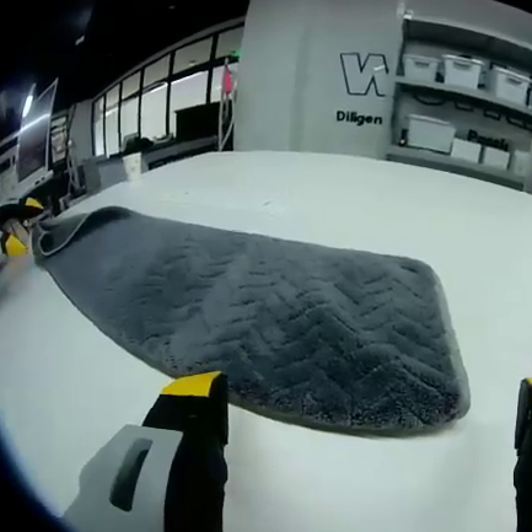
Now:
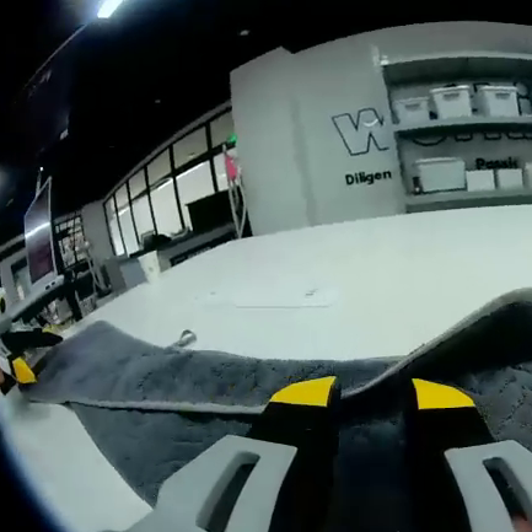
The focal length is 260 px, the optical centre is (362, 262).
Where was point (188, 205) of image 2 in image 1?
[177, 112]
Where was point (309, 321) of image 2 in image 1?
[260, 223]
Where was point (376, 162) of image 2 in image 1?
[371, 106]
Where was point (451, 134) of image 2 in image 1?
[452, 100]
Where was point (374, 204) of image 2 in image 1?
[357, 144]
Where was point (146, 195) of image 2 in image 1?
[137, 98]
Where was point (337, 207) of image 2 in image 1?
[321, 139]
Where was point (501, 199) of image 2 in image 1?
[478, 173]
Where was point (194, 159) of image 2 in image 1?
[194, 67]
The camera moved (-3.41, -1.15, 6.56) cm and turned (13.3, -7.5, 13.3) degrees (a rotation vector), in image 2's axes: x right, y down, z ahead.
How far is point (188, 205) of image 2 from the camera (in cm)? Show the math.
Match in image 1: (177, 112)
Lens distortion: too large to triangulate
Estimated depth ≈ 336.0 cm
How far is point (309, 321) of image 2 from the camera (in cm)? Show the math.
Match in image 1: (260, 223)
Lens distortion: too large to triangulate
Estimated depth ≈ 27.2 cm
